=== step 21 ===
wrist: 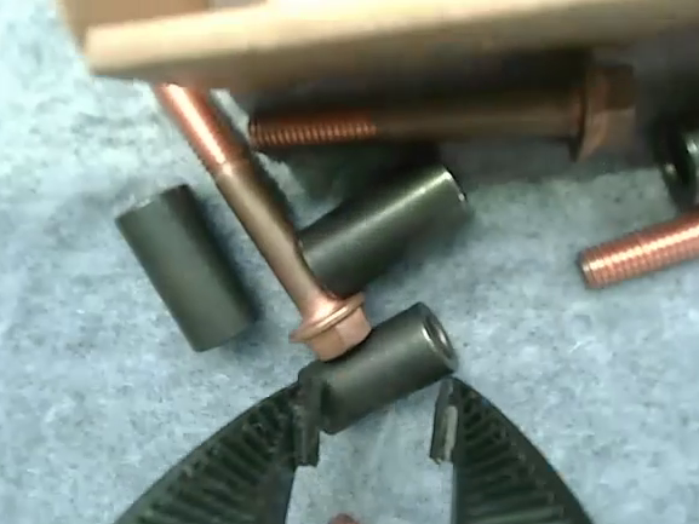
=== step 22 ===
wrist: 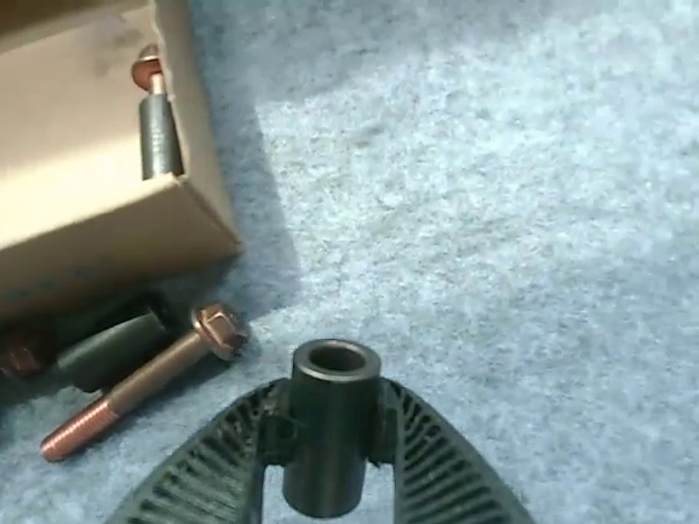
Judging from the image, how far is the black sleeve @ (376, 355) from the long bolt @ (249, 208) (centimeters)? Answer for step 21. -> Roughly 4.2 centimeters
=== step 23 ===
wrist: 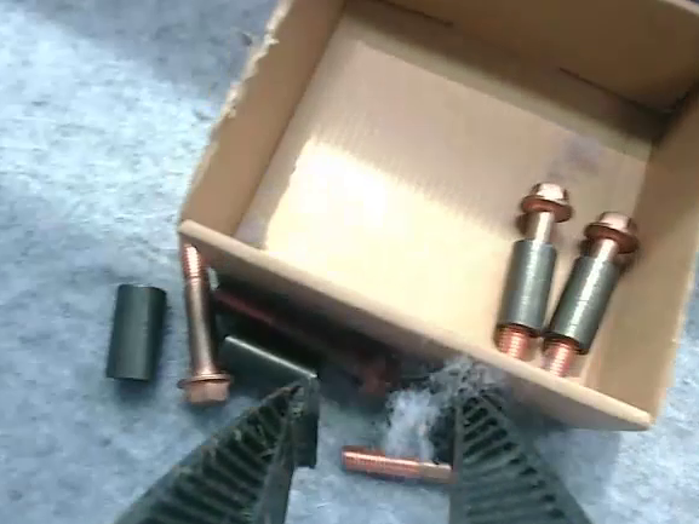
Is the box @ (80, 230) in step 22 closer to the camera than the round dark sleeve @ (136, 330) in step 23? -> Yes
